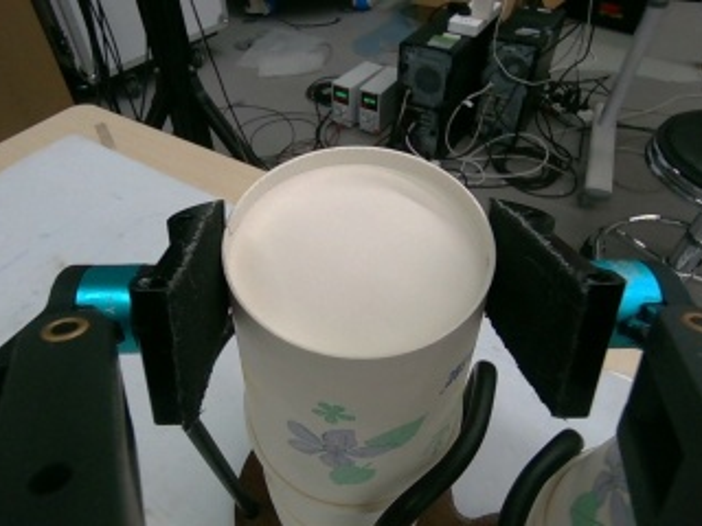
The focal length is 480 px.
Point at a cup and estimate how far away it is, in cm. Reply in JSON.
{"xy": [358, 253], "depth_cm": 9.7}
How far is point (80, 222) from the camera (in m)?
0.406
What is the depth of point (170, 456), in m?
0.262
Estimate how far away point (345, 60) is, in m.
2.199
